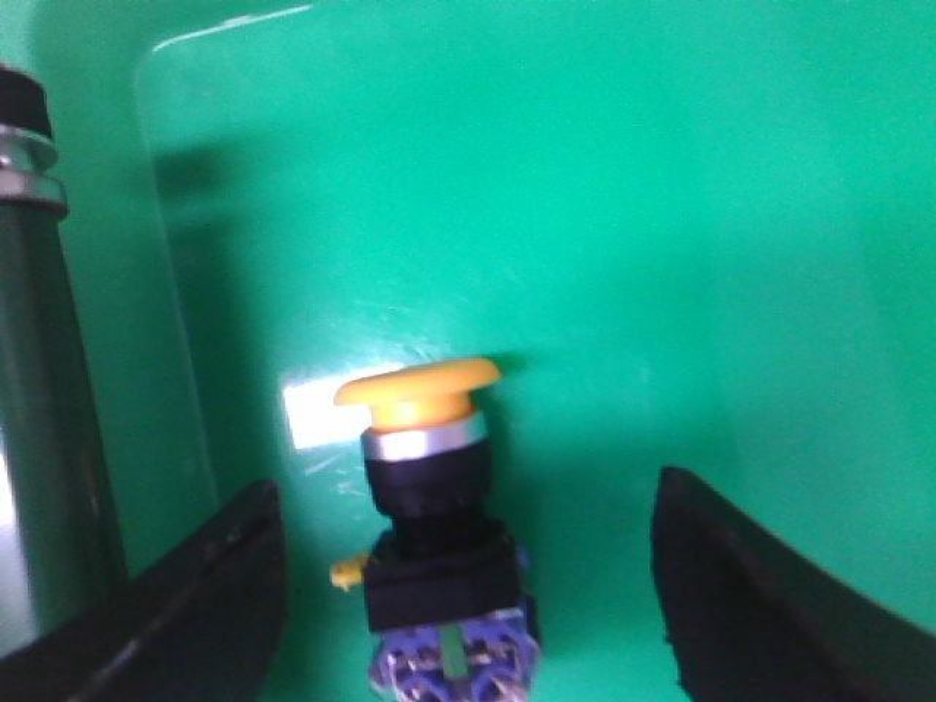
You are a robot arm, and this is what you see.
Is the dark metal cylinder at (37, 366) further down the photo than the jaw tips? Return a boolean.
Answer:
False.
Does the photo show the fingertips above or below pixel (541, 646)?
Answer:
Above.
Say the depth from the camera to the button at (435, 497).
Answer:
155 mm.
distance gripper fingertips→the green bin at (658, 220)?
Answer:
106 mm.
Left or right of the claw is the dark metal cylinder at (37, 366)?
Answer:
Left.
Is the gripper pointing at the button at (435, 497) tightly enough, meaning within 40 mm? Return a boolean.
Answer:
True
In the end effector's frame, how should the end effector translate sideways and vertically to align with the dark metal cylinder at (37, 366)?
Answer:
Left: 78 mm, up: 21 mm.
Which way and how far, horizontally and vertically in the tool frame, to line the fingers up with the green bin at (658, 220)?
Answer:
Right: 47 mm, up: 33 mm.
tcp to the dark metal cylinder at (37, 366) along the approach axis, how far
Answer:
18 mm.
